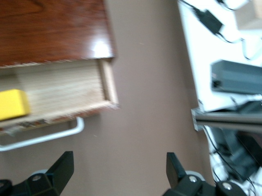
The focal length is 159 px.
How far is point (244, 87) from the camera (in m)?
0.634
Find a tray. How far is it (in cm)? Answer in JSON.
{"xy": [61, 87], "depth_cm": 36.2}
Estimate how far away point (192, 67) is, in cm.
62.3
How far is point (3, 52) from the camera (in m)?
0.259
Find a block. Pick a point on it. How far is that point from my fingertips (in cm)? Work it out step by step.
Where the fingertips would meet: pixel (121, 156), depth ≈ 16.4 cm
Block: pixel (12, 104), depth ≈ 28.9 cm
Ahead = object depth - fingertip depth = 28.9 - 16.4 = 12.5 cm
Right of the fingertips ≈ -20.9 cm
Down from the fingertips ≈ -4.8 cm
Distance = sqrt(ahead^2 + right^2 + down^2) = sqrt(12.5^2 + (-20.9)^2 + (-4.8)^2) = 24.8 cm
